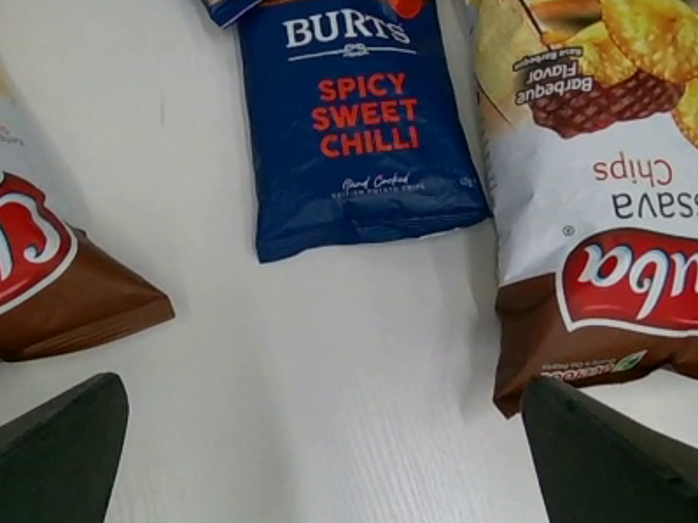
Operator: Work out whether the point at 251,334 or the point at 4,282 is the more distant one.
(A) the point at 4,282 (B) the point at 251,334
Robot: B
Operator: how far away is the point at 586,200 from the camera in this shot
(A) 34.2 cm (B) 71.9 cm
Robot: A
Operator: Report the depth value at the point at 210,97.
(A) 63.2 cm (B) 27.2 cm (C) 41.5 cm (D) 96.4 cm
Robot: C
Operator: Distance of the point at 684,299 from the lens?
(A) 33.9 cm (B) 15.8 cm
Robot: A
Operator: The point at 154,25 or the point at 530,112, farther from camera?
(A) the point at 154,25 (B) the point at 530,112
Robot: A
